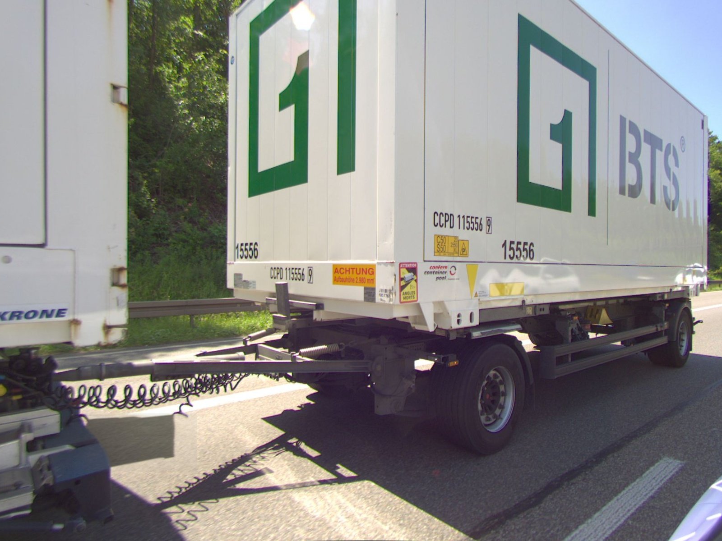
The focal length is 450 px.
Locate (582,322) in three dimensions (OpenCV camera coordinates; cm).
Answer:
(250, 57, 505)

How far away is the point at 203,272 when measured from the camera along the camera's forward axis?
2030 mm

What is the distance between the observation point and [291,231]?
436 cm

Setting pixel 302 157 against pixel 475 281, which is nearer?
pixel 475 281

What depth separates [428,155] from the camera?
300 centimetres

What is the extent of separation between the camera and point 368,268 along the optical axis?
3.44 metres

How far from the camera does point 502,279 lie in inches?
140

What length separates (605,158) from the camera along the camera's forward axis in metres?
4.81

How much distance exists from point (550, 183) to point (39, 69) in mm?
3784

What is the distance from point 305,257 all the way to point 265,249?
0.82 metres

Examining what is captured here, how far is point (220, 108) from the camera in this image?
6.72 feet

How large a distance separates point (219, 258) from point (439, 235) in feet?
5.12

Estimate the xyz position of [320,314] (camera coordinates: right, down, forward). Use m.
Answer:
(-0.35, 0.36, 3.83)

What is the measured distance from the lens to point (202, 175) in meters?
2.03

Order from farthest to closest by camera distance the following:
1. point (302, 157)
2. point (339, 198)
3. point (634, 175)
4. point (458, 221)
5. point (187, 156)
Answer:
point (634, 175), point (302, 157), point (339, 198), point (458, 221), point (187, 156)

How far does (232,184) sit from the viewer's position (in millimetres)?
2057

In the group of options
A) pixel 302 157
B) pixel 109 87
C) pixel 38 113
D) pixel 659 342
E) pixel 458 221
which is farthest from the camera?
pixel 659 342

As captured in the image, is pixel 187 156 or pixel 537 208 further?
pixel 537 208

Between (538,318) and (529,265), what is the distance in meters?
1.27

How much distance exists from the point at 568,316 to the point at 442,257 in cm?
236

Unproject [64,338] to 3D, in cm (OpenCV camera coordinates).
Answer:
(-506, 111, 772)

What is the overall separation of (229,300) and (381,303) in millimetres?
1509

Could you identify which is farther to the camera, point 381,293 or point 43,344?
point 43,344
